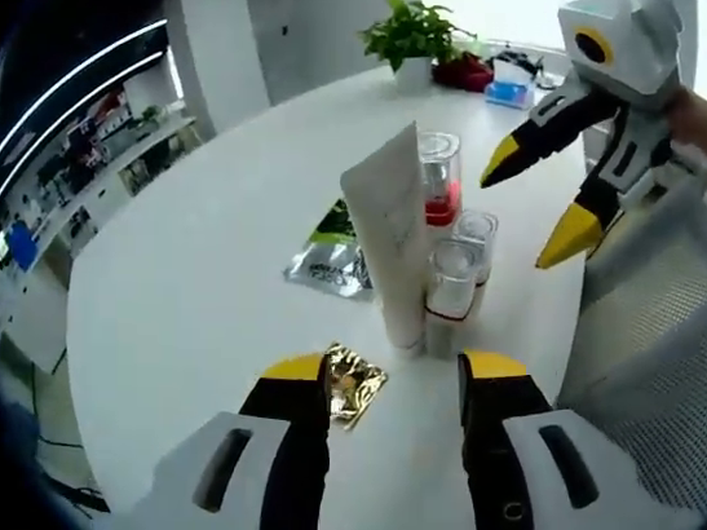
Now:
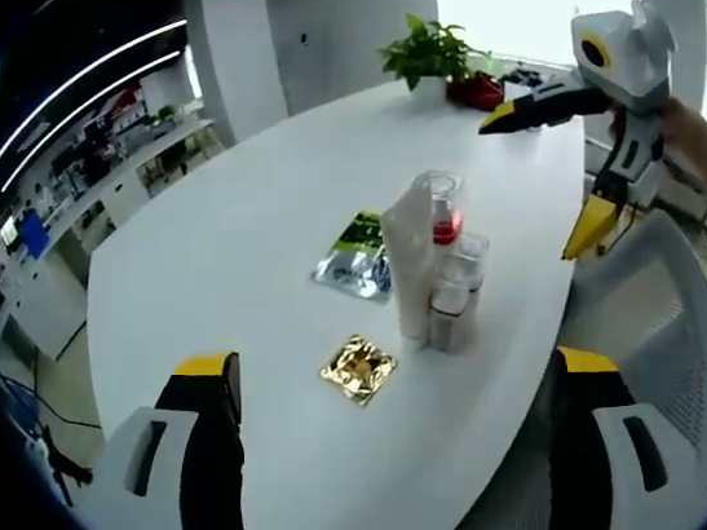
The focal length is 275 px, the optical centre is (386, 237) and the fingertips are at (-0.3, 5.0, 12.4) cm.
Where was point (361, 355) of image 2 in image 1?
[343, 367]
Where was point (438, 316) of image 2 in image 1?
[436, 320]
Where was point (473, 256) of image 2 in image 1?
[479, 239]
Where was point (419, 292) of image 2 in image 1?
[409, 289]
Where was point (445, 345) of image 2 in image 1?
[445, 353]
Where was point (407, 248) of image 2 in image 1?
[385, 230]
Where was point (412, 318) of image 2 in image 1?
[402, 323]
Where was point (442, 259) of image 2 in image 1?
[438, 244]
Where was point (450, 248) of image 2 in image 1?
[448, 230]
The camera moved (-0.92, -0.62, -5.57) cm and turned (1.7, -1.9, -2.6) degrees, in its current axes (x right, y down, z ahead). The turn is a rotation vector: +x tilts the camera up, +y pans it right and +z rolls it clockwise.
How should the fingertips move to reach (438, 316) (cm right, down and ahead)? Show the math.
Match in image 1: (436, 320)
Lens distortion: small
With the camera's turn undone = (436, 320) rotated by (-1.7, 1.9, 2.6) degrees = (442, 332)
Disparity in y = 332 − 316 = 16 px
Pixels from centre = 332 − 237 = 95 px
Depth = (focal length × move down − pixels from centre × move ahead) / disparity = (275 × (-0.62) − 95 × (-5.57)) / 16 = (-170.5 − (-529.15)) / 16 = 358.65 / 16 = 22.4 cm
Right of the camera ≈ 4.5 cm
Down from the camera ≈ 6.6 cm
Offset = (right, down, depth) − fingertips = (4.5, 6.6, 22.4) − (-0.3, 5.0, 12.4) = (4.8, 1.6, 10.0) cm
Is that point where the fingertips would close? no
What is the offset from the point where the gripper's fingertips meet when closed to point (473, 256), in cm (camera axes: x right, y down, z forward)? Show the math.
Match in image 1: (479, 239)
Lens distortion: small
With the camera's turn undone = (479, 239) rotated by (-1.7, 1.9, 2.6) degrees = (489, 252)
Disparity in x = 489 − 473 = 16 px
Pixels from centre = 489 − 386 = 103 px
Depth = (focal length × move right − pixels from centre × move ahead) / disparity = (275 × (-0.92) − 103 × (-5.57)) / 16 = (-253 − (-573.71)) / 16 = 320.71 / 16 = 20.0 cm
Right of the camera ≈ 6.6 cm
Down from the camera ≈ 1.4 cm
Offset = (right, down, depth) − fingertips = (6.6, 1.4, 20.0) − (-0.3, 5.0, 12.4) = (6.9, -3.6, 7.6) cm
Is that point where the fingertips would close? no
